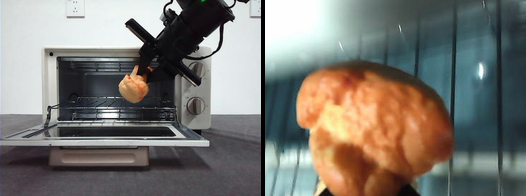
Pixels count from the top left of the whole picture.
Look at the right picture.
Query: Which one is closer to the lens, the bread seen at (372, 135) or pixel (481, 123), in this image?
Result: the bread seen at (372, 135)
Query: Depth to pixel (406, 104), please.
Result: 9.1 centimetres
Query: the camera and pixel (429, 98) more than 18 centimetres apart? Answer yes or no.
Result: no
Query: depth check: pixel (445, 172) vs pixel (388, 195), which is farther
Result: pixel (445, 172)
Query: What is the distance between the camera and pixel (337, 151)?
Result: 8.4 centimetres
